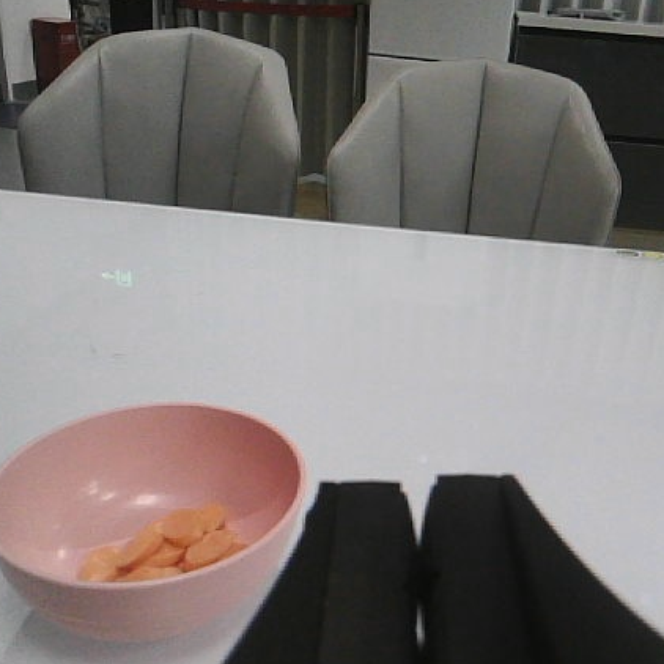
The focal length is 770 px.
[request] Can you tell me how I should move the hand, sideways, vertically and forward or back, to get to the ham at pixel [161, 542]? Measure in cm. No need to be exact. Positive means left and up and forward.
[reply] 12, -15, 21
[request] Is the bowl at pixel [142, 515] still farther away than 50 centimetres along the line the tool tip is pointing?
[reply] no
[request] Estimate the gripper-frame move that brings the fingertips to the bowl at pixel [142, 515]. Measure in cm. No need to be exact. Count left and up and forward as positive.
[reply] 13, -15, 22
